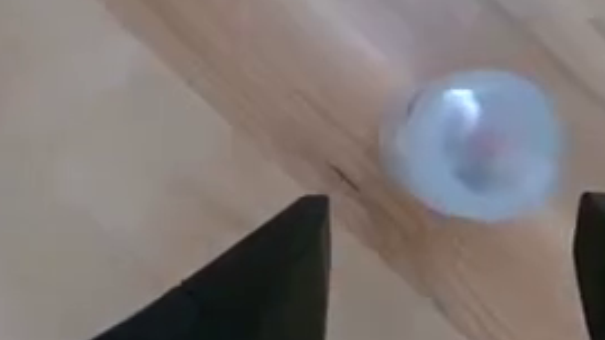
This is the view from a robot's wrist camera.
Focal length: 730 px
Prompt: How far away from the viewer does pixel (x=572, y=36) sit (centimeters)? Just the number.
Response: 20.8

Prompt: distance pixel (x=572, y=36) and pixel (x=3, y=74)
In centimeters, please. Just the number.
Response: 16.1

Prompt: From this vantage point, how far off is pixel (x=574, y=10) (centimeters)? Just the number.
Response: 20.7

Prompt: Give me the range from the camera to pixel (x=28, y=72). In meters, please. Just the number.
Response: 0.205

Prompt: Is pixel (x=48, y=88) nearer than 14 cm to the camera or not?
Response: no

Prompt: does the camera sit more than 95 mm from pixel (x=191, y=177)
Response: yes

